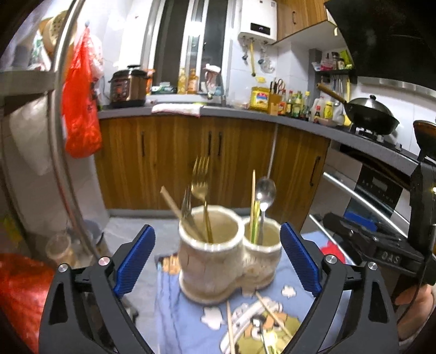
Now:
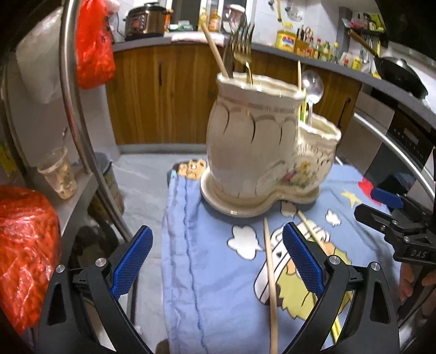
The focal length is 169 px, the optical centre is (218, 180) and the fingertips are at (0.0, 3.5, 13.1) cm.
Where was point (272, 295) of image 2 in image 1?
[232, 351]
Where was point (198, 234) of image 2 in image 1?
[180, 314]
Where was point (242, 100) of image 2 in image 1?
[194, 253]
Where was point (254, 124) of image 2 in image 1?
[204, 265]
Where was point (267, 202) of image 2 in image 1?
[227, 291]
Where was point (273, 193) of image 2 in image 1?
[233, 284]
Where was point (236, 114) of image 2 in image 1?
[193, 258]
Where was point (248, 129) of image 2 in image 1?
[201, 266]
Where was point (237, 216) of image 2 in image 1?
[206, 303]
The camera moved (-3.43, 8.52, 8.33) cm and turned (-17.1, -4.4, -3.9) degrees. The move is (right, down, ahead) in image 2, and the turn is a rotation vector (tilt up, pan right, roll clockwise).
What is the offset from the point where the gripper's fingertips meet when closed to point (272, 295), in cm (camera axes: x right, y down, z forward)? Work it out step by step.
Match in image 1: (232, 351)
Lens distortion: too large to triangulate
Estimated depth ≈ 13.2 cm
Right of the camera ≈ 5.4 cm
Down from the camera ≈ 11.5 cm
From the fingertips = (right, down, depth) − fingertips = (5.4, 11.5, 13.2) − (0.0, 3.5, 13.1) = (5.4, 8.0, 0.1) cm
Would the fingertips close on that exact spot? no
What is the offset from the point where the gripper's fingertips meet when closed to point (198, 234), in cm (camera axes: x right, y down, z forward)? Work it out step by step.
Match in image 1: (180, 314)
Lens distortion: too large to triangulate
Estimated depth ≈ 18.1 cm
Right of the camera ≈ -2.3 cm
Down from the camera ≈ 6.1 cm
From the fingertips = (right, down, depth) − fingertips = (-2.3, 6.1, 18.1) − (0.0, 3.5, 13.1) = (-2.3, 2.6, 5.0) cm
Would the fingertips close on that exact spot? no
